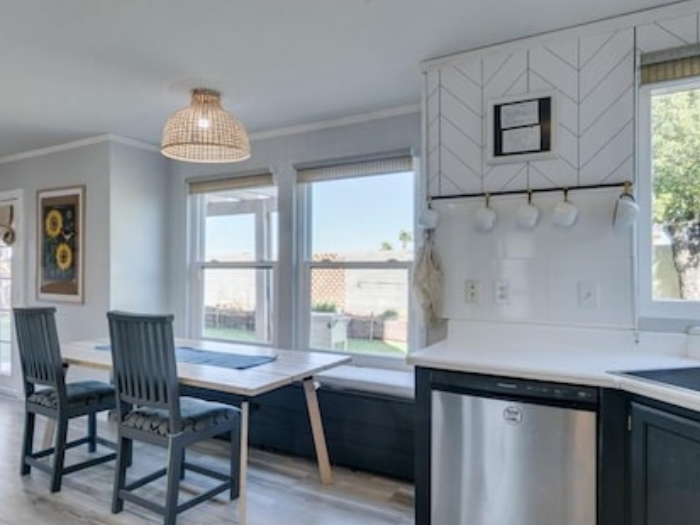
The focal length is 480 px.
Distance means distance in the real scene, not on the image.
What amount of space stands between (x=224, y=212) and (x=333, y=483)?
94.4 inches

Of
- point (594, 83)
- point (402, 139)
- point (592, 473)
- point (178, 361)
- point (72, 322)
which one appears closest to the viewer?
point (592, 473)

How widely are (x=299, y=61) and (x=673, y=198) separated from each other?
195 cm

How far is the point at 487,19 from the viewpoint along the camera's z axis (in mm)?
2224

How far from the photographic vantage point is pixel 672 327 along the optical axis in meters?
2.21

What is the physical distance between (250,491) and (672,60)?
296 cm

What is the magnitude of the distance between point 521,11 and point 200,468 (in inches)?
111

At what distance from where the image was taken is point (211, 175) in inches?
161

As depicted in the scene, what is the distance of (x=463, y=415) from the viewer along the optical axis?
1.96 m

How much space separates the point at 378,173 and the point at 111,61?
5.91ft

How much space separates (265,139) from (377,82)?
1.30 m

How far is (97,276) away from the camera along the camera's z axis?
3.94m

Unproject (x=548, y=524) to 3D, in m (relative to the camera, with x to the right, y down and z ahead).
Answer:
(0.72, 0.96, 1.81)

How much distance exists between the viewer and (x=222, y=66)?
2649 mm

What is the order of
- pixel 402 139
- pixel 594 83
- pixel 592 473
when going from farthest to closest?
pixel 402 139 → pixel 594 83 → pixel 592 473

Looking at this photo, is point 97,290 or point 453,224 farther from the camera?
point 97,290

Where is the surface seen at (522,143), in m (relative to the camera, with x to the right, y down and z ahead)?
(0.84, -0.59, 2.44)

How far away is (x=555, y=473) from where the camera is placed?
1.81 m

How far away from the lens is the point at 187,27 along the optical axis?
2.18m

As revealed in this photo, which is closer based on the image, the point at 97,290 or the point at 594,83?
the point at 594,83

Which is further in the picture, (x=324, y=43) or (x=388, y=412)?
(x=388, y=412)

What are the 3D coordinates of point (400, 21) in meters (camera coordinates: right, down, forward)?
(0.22, -1.10, 2.21)

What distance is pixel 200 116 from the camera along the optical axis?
8.13 feet
